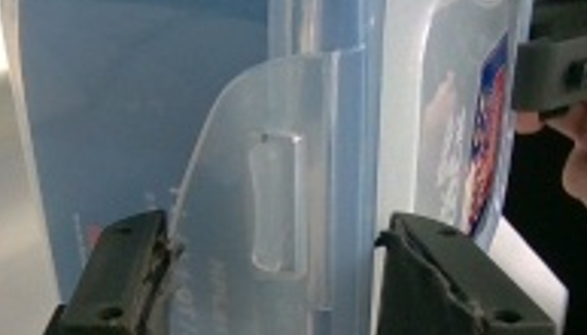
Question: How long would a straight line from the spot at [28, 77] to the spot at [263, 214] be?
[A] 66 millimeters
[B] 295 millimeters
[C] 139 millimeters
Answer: [A] 66 millimeters

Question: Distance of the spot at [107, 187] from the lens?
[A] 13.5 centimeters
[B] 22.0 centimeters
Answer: [A] 13.5 centimeters

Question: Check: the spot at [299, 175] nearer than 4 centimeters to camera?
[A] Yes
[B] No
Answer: [B] No

